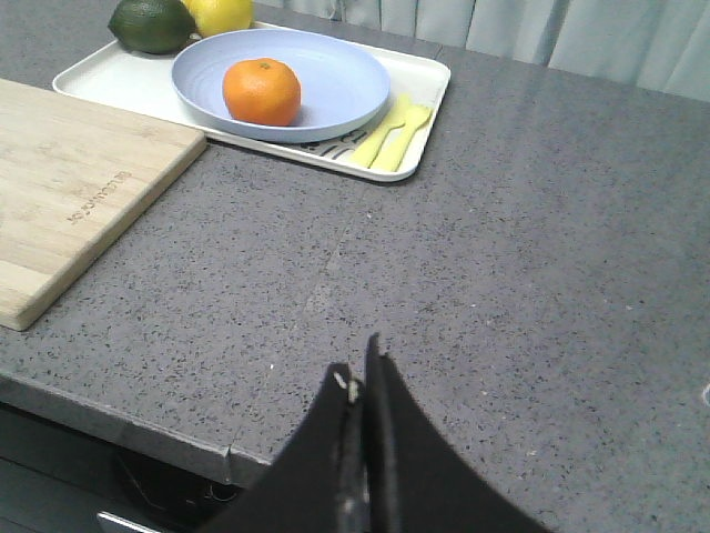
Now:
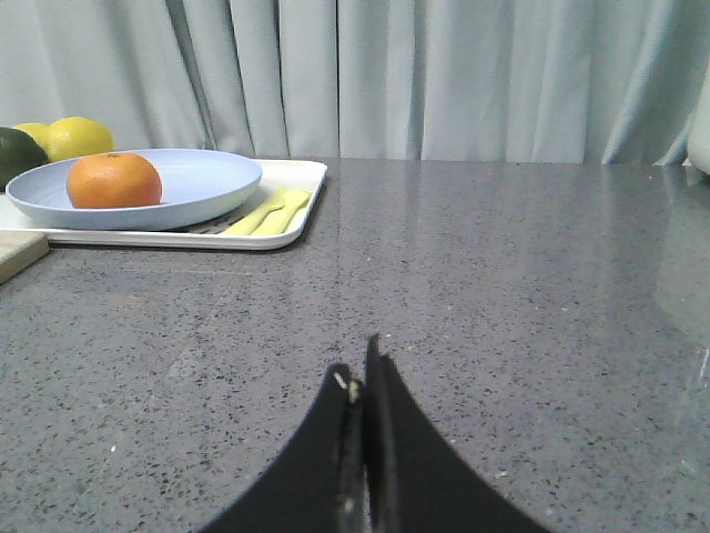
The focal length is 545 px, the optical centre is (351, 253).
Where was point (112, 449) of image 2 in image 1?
[271, 367]
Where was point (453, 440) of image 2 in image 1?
[503, 417]
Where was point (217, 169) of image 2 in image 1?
[347, 63]
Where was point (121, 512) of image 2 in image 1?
[279, 419]
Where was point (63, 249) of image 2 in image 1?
[217, 145]
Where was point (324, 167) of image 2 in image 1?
[448, 72]
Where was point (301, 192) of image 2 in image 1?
[422, 110]
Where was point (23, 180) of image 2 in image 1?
[181, 60]
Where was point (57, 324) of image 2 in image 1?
[222, 237]
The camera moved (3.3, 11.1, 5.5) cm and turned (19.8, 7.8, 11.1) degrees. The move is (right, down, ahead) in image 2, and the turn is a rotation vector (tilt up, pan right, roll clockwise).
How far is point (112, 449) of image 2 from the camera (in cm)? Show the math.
Match in image 1: (271, 367)
Lens distortion: small
With the camera's turn undone = (271, 367) rotated by (-19.8, -7.8, -11.1) degrees = (223, 620)
Parallax in y = 620 - 449 = 171 px
Pixels from centre = 620 - 253 = 367 px
Depth = (focal length · move down - pixels from centre · move ahead) / parallax = (545 · 11.1 - 367 · 5.5) / 171 = (6049.5 - 2018.5) / 171 = 4031 / 171 = 23.6 cm
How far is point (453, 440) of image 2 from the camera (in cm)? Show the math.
Match in image 1: (503, 417)
Lens distortion: small
With the camera's turn undone = (503, 417) rotated by (-19.8, -7.8, -11.1) degrees = (497, 612)
Parallax in y = 612 - 440 = 172 px
Pixels from centre = 612 - 253 = 359 px
Depth = (focal length · move down - pixels from centre · move ahead) / parallax = (545 · 11.1 - 359 · 5.5) / 172 = (6049.5 - 1974.5) / 172 = 4075 / 172 = 23.7 cm
